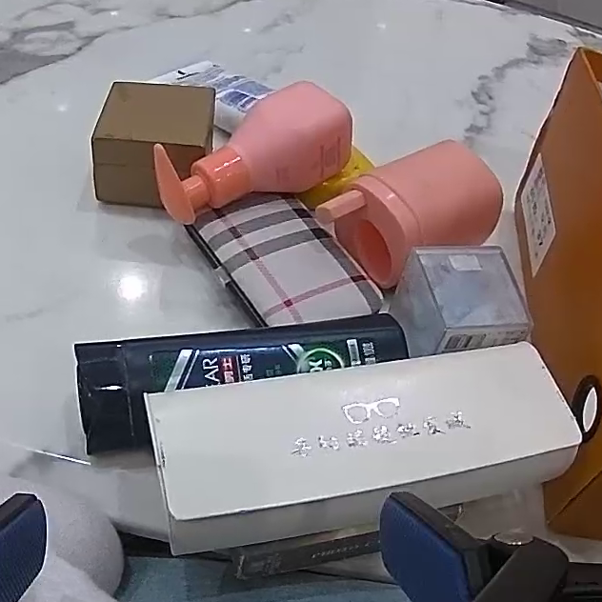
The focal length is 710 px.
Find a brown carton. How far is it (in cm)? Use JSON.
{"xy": [151, 140], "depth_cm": 35.3}
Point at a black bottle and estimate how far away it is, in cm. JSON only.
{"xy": [237, 369], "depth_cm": 28.2}
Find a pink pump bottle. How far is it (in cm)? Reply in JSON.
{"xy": [275, 150], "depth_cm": 34.5}
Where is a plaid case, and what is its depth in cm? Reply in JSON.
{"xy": [285, 264], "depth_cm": 33.7}
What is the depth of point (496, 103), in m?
0.494
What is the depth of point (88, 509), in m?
0.267
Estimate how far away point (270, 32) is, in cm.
53.3
